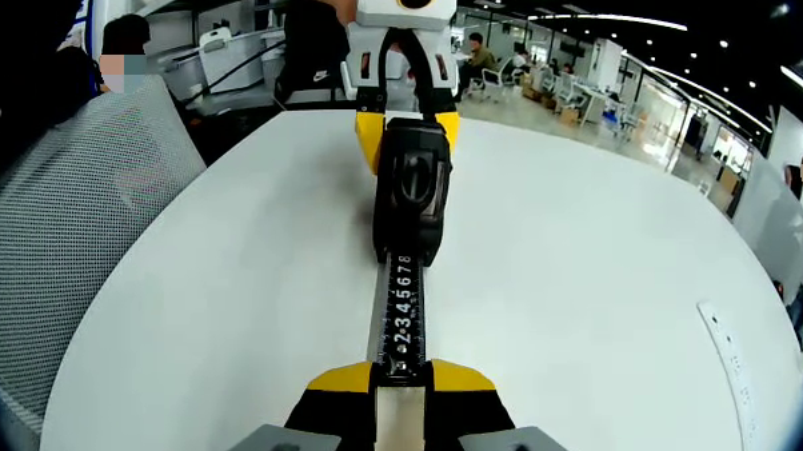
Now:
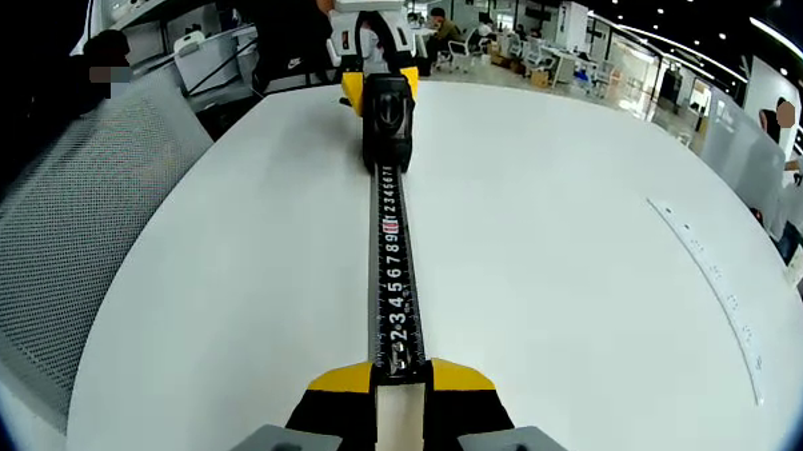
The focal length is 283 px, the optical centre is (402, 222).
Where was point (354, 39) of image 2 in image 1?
[377, 65]
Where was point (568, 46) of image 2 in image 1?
[600, 85]
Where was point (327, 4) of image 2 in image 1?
[348, 15]
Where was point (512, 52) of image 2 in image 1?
[544, 86]
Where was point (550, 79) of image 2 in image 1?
[579, 117]
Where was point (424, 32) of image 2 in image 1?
[459, 57]
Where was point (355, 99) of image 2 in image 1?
[370, 150]
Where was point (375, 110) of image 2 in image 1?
[395, 175]
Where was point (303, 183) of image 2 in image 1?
[292, 263]
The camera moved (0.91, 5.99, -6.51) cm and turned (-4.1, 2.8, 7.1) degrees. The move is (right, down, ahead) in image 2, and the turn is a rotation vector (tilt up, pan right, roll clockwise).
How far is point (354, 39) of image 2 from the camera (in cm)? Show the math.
Same point in image 1: (377, 65)
Lens distortion: too large to triangulate
Estimated depth: about 25.5 cm
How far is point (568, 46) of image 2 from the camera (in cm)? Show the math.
Same point in image 1: (600, 85)
Lens distortion: too large to triangulate
Estimated depth: about 383.3 cm
